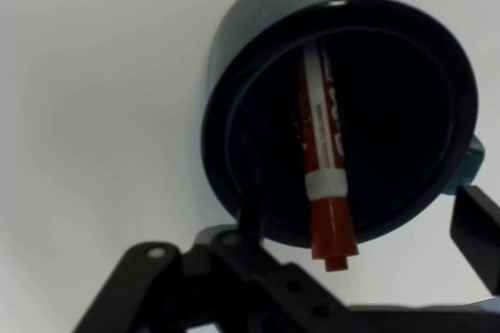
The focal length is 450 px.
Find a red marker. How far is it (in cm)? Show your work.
Location: (333, 237)
Edge pixels: (303, 158), (342, 153)
Size in pixels = √((342 - 303)² + (158 - 153)²) = 39 px
Physical size ≈ 1.6 cm
Distance from the camera = focal length × physical size / size in pixels = 450 × 1.6 / 39 = 18.5 cm
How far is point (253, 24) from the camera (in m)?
0.159
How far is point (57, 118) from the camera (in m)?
0.240
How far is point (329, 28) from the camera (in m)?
0.142
